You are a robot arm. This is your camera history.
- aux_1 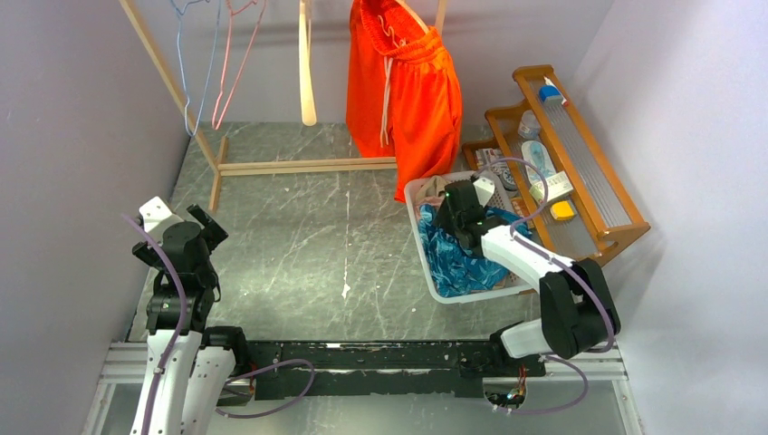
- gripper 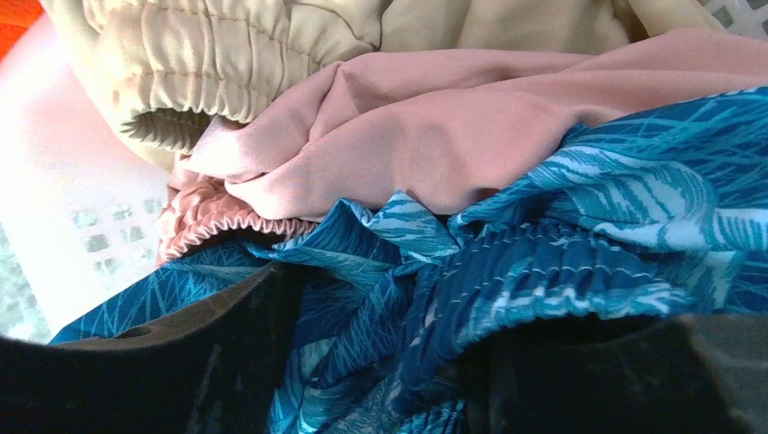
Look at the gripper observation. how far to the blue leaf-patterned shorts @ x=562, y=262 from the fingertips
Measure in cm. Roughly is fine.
8
